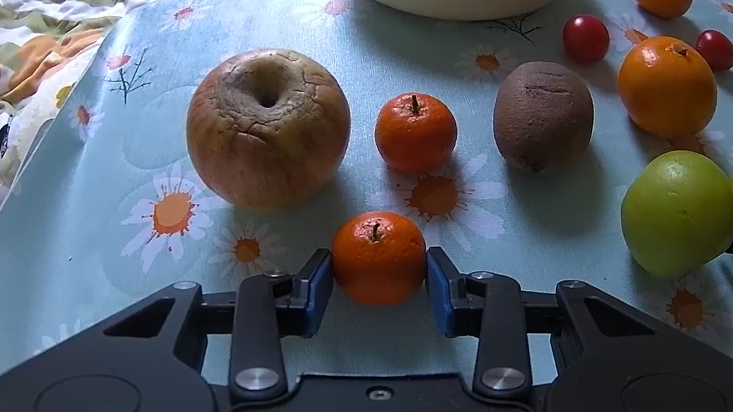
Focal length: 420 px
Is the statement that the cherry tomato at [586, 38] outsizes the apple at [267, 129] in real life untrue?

yes

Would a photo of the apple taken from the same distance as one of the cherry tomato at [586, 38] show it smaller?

no

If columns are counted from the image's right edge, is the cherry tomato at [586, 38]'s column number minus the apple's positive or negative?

negative

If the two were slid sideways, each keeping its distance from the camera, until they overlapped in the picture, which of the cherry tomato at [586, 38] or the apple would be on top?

the apple

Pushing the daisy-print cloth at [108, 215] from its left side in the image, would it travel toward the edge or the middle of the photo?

the middle

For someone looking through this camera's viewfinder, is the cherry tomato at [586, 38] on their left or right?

right

